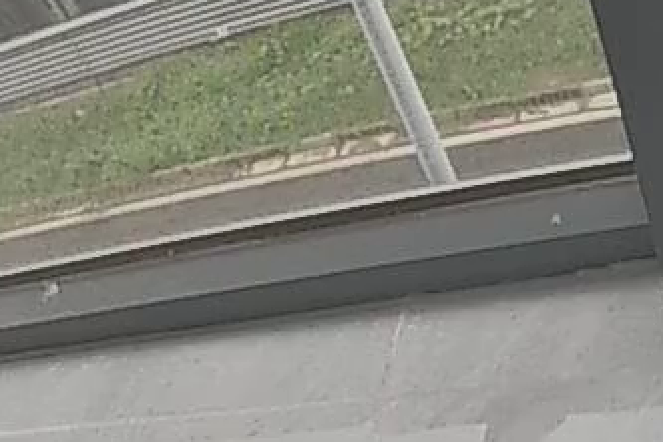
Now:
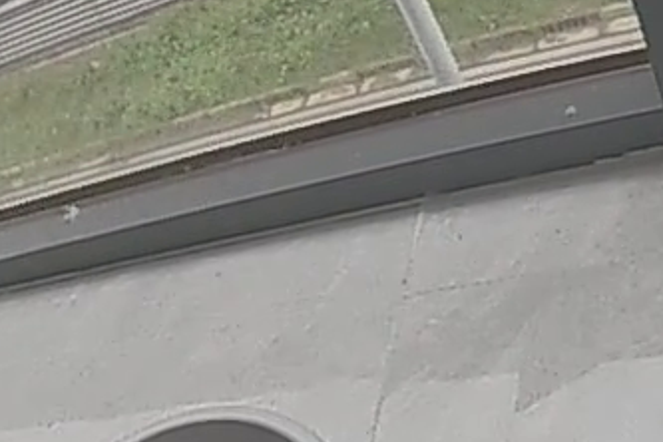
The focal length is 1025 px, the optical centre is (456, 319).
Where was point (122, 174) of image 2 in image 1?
[104, 254]
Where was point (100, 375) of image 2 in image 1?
out of view
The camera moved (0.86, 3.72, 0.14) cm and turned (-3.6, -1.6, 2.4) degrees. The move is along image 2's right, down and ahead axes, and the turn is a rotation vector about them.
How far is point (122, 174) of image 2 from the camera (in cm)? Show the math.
Same point in image 1: (104, 254)
Lens distortion: too large to triangulate
Depth: about 112.8 cm
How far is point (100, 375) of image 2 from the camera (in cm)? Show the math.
Same point in image 1: out of view, so can't triangulate
Depth: about 102.8 cm
